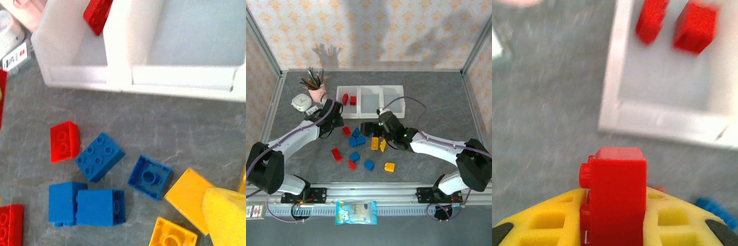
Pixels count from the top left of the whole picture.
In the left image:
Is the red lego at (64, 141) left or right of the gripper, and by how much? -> 0.046 m left to line up with the red lego at (64, 141).
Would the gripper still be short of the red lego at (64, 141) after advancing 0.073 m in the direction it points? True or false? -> true
